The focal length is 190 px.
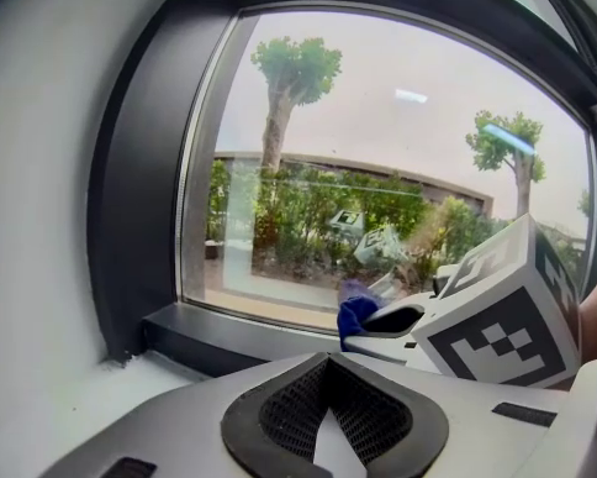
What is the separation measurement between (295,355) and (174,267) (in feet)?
0.766

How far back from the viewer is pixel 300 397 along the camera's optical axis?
6.9 cm

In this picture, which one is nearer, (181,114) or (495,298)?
(495,298)

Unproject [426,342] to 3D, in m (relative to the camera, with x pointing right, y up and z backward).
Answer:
(0.057, -0.046, -0.064)

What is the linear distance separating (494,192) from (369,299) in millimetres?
318

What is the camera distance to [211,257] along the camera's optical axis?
31.1 centimetres

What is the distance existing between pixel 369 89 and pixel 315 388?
40.1 centimetres

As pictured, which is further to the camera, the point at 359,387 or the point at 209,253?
the point at 209,253

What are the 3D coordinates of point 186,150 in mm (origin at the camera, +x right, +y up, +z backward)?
(-177, 141, -269)

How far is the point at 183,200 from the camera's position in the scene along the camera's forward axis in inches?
11.13

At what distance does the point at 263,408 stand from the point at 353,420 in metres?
0.053

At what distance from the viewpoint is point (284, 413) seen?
59 millimetres

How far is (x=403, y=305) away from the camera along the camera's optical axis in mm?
168

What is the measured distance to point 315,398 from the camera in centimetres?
7.7

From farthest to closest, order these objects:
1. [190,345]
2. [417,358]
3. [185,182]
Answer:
[185,182], [190,345], [417,358]

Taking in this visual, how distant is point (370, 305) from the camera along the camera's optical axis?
199 mm

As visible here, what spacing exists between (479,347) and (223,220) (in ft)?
1.103

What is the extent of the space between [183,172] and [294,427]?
0.335 m

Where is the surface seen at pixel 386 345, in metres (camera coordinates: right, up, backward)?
(0.071, -0.086, -0.126)

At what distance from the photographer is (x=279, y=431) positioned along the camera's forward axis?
0.053m

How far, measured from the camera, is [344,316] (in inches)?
7.54

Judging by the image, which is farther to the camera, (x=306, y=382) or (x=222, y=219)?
(x=222, y=219)

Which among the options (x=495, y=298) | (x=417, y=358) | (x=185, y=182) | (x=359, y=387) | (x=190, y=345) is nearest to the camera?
(x=495, y=298)
